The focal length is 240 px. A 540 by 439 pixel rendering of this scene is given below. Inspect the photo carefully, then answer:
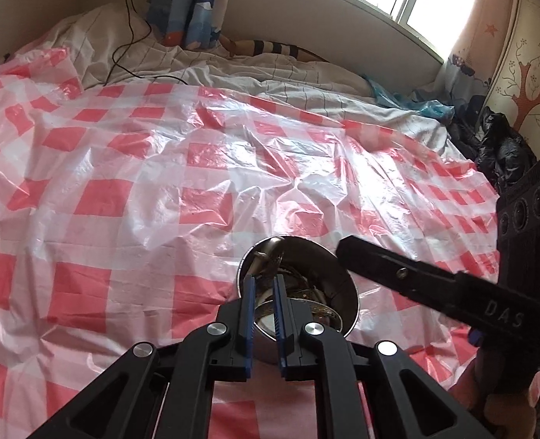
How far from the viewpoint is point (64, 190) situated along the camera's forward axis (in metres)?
0.183

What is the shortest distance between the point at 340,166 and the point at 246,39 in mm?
727

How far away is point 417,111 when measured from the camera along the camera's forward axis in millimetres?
779

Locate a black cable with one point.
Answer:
[126, 47]

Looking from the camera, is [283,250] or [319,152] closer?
[283,250]

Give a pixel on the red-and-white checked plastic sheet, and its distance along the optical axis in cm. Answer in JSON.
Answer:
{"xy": [146, 187], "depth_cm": 23.2}

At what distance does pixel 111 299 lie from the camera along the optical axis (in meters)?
0.146

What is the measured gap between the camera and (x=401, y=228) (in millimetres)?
314

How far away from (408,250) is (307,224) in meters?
0.148

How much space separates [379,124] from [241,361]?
2.325 ft

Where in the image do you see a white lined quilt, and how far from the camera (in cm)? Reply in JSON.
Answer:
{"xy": [262, 74], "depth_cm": 61.0}

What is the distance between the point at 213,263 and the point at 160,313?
6.6cm

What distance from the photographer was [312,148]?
41.1cm

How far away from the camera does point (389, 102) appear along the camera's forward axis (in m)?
0.776

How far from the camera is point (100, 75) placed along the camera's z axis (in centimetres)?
39.6

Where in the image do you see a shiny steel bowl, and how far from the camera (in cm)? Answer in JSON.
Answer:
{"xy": [343, 303], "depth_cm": 18.1}

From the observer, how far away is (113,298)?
148 mm

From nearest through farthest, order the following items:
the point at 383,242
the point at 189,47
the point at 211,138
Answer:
the point at 383,242 < the point at 211,138 < the point at 189,47

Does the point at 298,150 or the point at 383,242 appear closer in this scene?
the point at 383,242

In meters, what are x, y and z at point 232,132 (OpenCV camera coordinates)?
(-0.060, -0.144, 0.376)

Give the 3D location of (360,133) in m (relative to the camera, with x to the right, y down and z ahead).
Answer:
(0.217, -0.204, 0.516)
